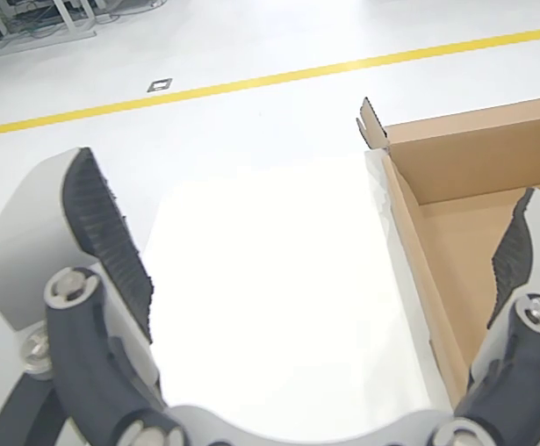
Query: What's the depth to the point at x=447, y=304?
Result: 32 cm.
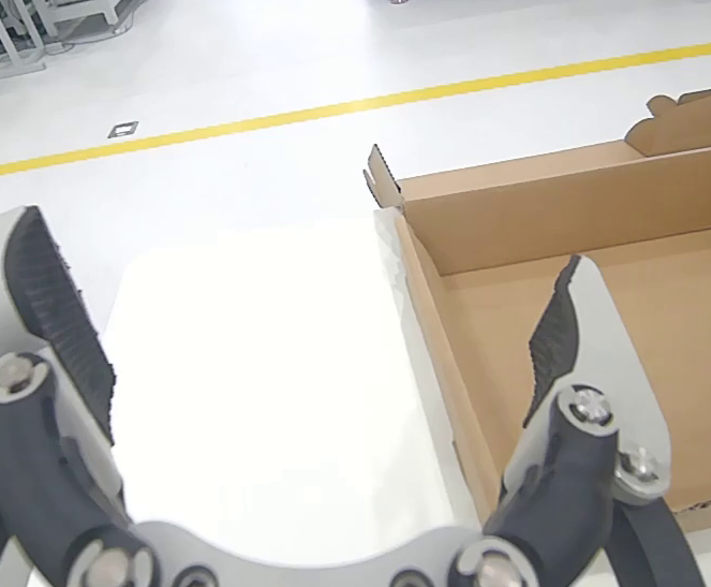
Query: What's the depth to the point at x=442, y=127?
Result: 184 cm.
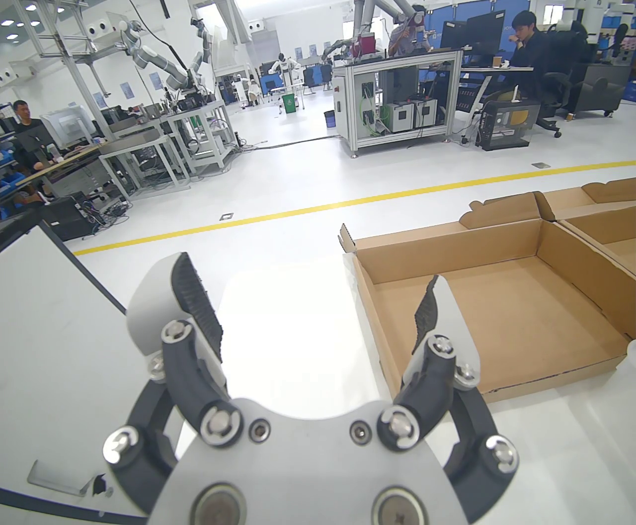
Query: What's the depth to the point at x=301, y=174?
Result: 276 cm.
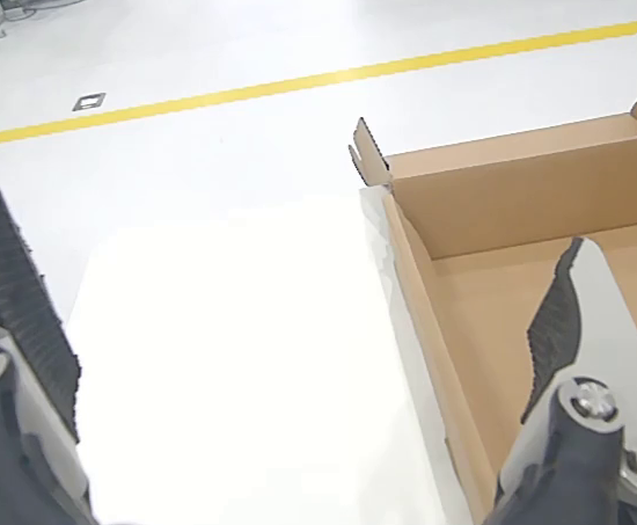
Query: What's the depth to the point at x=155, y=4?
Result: 289 cm.
